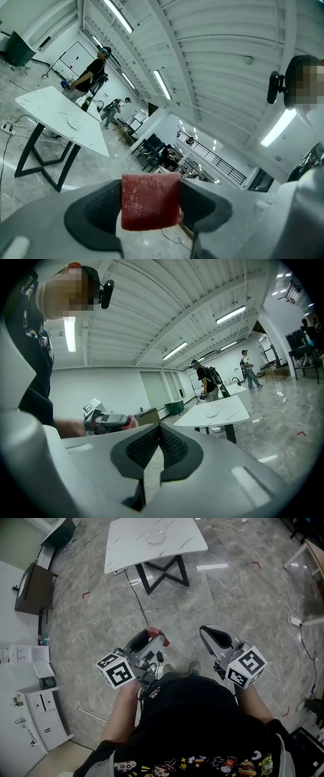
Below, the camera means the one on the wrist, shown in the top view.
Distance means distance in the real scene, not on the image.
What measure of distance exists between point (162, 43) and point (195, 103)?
1996 millimetres

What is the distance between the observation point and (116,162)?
219.6 centimetres

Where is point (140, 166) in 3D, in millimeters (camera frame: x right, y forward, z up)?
(-807, 3464, -1421)

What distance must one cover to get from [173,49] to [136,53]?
1985mm

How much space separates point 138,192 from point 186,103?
3536mm

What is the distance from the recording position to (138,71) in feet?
13.95

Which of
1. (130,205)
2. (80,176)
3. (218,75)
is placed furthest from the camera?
(218,75)

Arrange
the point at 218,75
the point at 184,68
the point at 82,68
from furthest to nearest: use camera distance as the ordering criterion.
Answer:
1. the point at 82,68
2. the point at 184,68
3. the point at 218,75

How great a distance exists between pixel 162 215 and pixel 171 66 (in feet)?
10.38

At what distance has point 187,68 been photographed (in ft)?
7.26

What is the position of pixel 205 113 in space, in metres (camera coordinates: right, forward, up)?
(1.551, 3.294, 0.561)

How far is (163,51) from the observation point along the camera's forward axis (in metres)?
2.20

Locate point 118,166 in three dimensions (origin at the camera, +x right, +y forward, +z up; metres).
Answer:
(-1.072, 2.125, -0.939)

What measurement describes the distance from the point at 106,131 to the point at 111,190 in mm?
4174

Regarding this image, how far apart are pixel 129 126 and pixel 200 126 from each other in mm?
2925

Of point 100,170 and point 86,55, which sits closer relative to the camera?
point 100,170

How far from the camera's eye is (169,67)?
2623 millimetres

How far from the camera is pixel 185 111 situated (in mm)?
4116

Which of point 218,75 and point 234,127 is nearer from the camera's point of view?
point 218,75

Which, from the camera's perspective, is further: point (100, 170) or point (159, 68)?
point (159, 68)

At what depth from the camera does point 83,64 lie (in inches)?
95.72

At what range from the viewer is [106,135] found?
3227 millimetres

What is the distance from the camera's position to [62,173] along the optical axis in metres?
0.55
